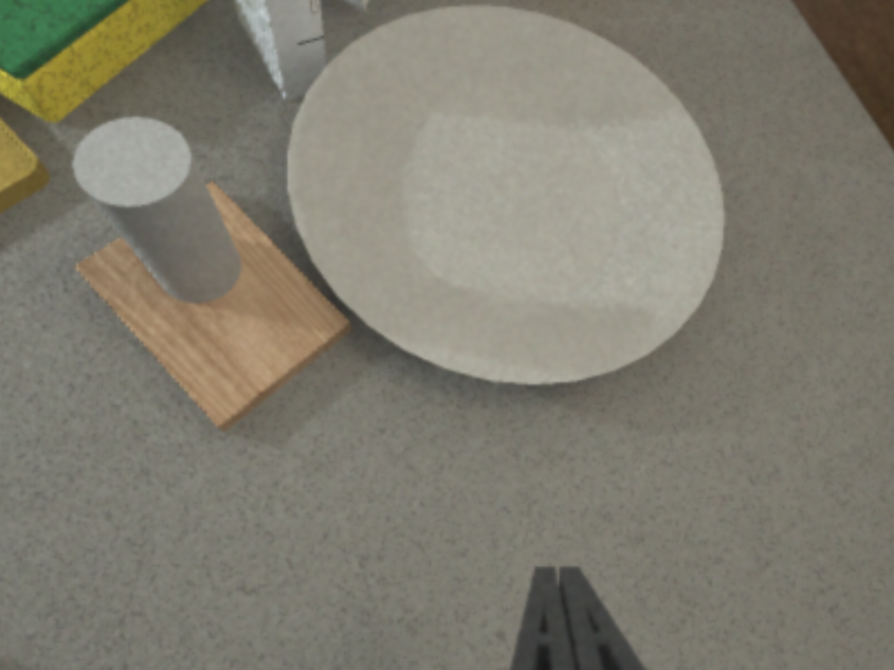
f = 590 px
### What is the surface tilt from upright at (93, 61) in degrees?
0

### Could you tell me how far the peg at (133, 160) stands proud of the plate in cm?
7

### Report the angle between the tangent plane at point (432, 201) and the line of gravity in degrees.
90

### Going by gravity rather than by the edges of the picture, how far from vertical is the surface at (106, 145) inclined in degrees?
90

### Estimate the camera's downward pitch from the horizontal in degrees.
68

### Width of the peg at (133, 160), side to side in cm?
3

